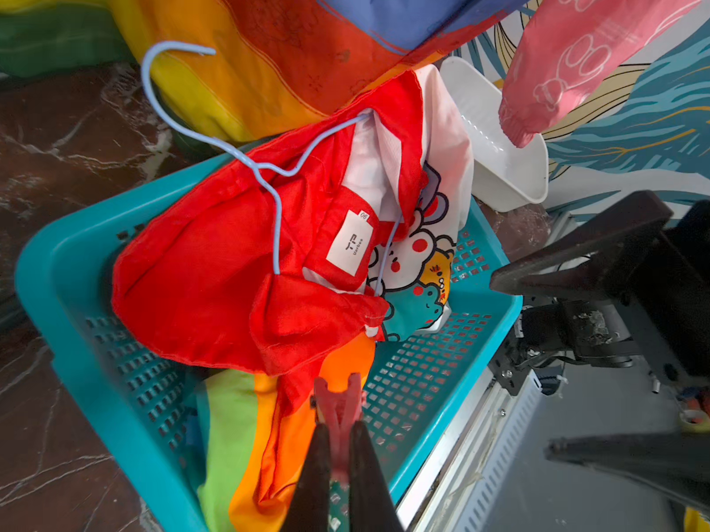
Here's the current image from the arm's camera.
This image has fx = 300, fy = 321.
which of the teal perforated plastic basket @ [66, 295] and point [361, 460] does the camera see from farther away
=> the teal perforated plastic basket @ [66, 295]
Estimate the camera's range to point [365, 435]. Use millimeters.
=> 86 mm
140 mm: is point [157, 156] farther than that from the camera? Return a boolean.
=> true
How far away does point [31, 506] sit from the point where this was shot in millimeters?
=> 195 mm
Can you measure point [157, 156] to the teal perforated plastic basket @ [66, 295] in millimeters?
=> 178 mm
